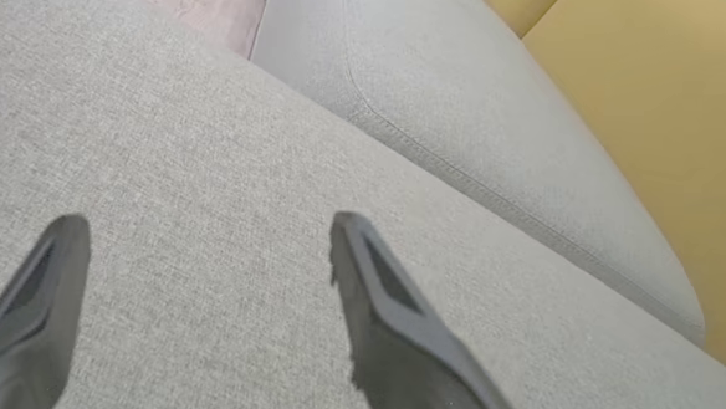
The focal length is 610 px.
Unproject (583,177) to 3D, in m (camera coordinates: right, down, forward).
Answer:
(0.258, -0.034, 0.818)

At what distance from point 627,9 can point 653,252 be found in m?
0.769

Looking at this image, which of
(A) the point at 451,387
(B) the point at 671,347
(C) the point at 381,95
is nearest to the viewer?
(A) the point at 451,387

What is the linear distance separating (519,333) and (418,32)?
0.575 m

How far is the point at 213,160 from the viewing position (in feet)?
0.872

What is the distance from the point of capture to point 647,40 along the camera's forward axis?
128.9cm

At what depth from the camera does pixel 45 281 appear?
0.081m

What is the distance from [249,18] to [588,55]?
789 millimetres

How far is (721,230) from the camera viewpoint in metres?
0.934

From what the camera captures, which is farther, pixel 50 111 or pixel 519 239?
pixel 519 239

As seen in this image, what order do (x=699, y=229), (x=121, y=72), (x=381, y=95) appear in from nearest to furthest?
1. (x=121, y=72)
2. (x=381, y=95)
3. (x=699, y=229)

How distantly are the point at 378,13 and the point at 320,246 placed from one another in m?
0.630

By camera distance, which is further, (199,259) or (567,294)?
(567,294)

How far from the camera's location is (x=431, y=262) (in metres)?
0.332

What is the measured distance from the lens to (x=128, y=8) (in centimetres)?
34.1

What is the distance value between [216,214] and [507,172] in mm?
492

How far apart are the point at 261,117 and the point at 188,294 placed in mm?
155

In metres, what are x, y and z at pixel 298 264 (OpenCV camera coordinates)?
(-0.026, 0.025, 0.255)

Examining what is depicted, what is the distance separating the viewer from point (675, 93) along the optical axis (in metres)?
1.146

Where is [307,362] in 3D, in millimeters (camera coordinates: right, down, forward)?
(-20, 56, 219)

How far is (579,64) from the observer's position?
4.661 ft

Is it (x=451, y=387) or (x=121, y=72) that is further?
(x=121, y=72)

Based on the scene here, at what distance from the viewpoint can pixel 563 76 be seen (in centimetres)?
143.4
